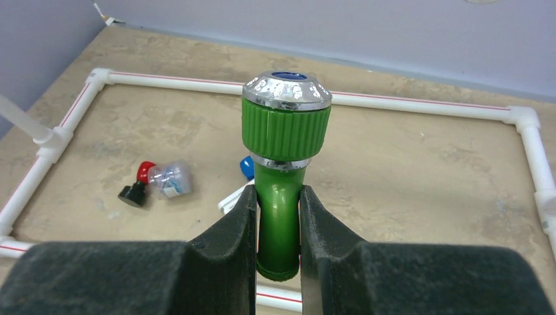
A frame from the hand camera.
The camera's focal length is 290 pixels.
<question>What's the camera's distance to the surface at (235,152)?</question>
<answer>0.537m</answer>
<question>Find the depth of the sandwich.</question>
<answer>This image doesn't seem to have a sandwich in it.</answer>
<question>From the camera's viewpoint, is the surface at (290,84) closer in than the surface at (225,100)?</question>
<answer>Yes</answer>
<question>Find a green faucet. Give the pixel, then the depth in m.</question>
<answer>(286,131), 0.112m</answer>
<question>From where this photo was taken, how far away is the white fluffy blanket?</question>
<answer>This photo doesn't show any white fluffy blanket.</answer>
